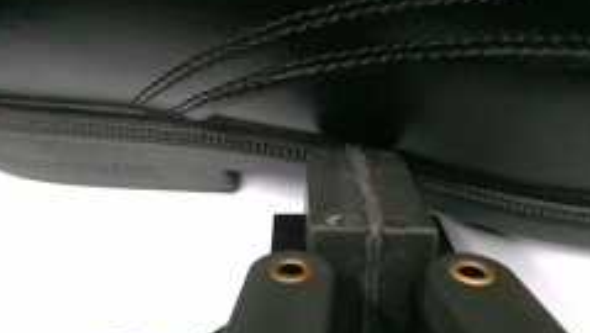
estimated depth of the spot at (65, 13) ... 0.100m
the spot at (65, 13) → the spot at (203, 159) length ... 0.040m
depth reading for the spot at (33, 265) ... 0.153m
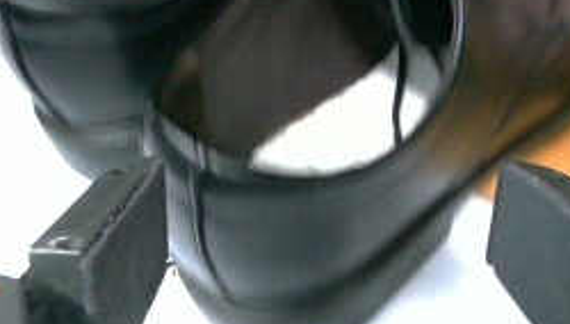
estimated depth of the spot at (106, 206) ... 0.080m
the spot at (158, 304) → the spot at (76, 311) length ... 0.133m
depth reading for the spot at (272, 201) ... 0.131m
